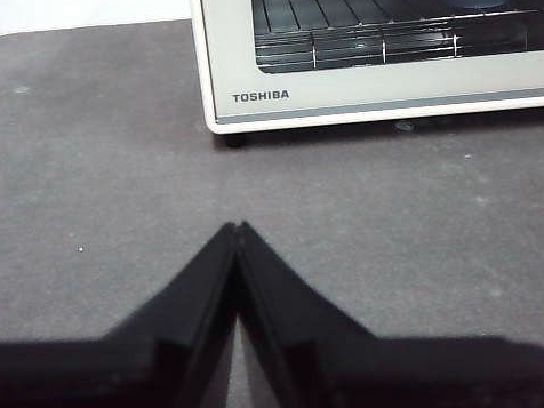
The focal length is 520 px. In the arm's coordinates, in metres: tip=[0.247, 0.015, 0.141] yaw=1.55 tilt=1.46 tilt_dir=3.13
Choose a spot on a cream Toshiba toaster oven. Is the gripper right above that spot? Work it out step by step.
Cream Toshiba toaster oven: at (393, 16)
Where the gripper would land: below the picture
Gap right in the picture ≈ 0.106 m
Gap up in the picture ≈ 0.256 m
Picture right, in the arm's axes = (cos(yaw), sin(yaw)) = (cos(1.55), sin(1.55)) = (0.021, 1.000)
Picture up, in the arm's axes = (-sin(yaw), cos(yaw)) = (-1.000, 0.021)
Move = gap right × picture right + gap up × picture up = 0.106 × (0.021, 1.000) + 0.256 × (-1.000, 0.021) = (-0.254, 0.111) m
Goal = tip + move = (0.247, 0.015) + (-0.254, 0.111) = (-0.007, 0.126) m
Length of the move = √((-0.254)² + 0.111²) = 0.277 m
Lined up (within 0.02 m)? 0.277 ≥ 0.02, so no
